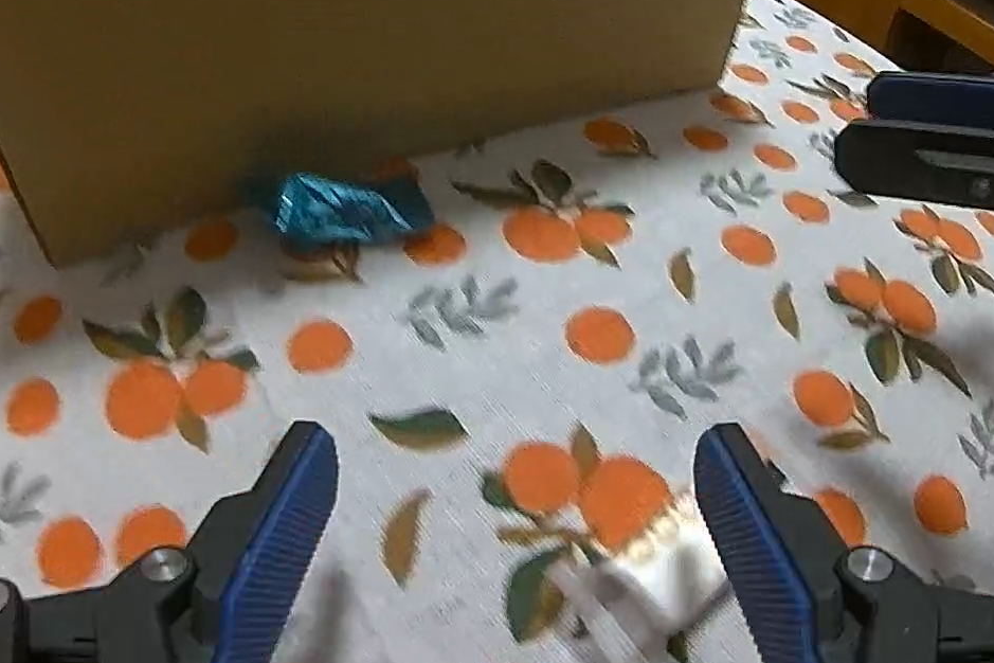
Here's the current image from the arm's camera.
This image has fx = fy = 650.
Q1. Does the blue foil snack packet have to shift right or left so it's in the horizontal middle of the photo? Answer in JSON.
A1. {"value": "right"}

Q2. Is the blue foil snack packet too broad to fit between fingers with a 1 centimetre opening? Answer in JSON.
A2. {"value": true}

